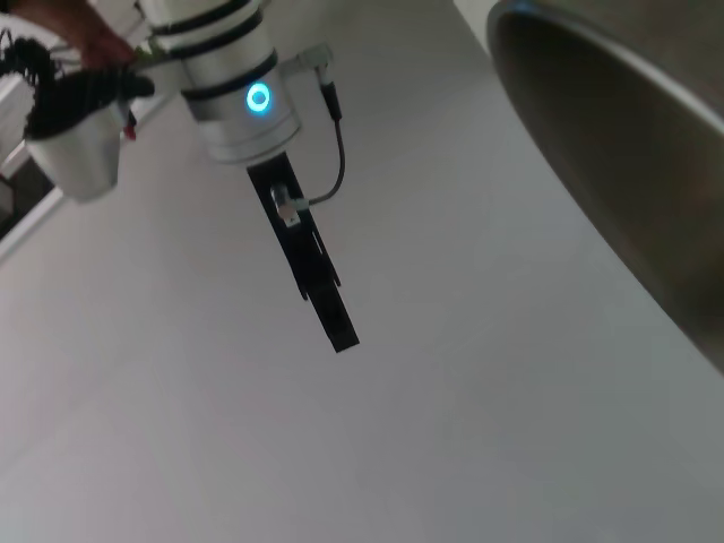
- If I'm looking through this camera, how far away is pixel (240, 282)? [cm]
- The depth is 75.5 centimetres.
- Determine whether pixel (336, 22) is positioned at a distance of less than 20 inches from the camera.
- no
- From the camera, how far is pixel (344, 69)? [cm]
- It's 78.4 centimetres away.
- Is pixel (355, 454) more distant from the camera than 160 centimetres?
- no
